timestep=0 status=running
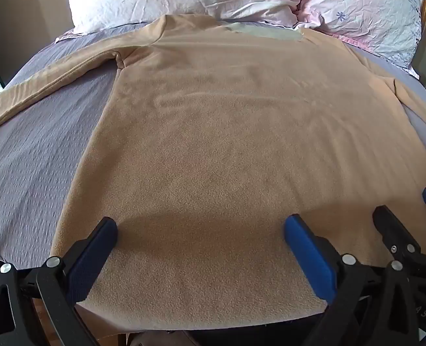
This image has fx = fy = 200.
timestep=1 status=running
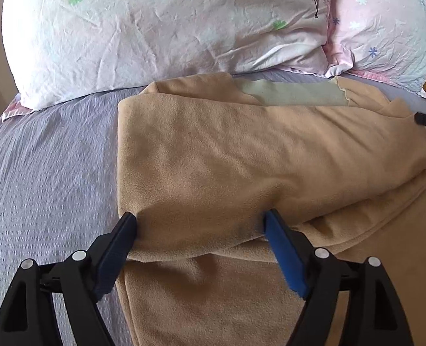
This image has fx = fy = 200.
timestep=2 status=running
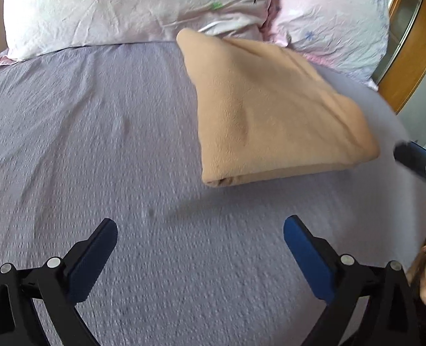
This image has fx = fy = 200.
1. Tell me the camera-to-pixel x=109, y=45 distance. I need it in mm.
250
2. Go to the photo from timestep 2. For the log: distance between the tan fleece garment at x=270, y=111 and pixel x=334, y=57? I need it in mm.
487
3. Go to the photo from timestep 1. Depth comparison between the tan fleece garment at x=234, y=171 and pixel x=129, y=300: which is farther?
tan fleece garment at x=234, y=171
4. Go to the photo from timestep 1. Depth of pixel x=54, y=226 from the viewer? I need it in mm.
132
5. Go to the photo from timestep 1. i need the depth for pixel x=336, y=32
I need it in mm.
274
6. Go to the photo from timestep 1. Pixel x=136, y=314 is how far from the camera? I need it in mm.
101
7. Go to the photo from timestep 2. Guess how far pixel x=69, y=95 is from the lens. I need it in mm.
171
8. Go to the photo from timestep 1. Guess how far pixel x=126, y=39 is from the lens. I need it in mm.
185
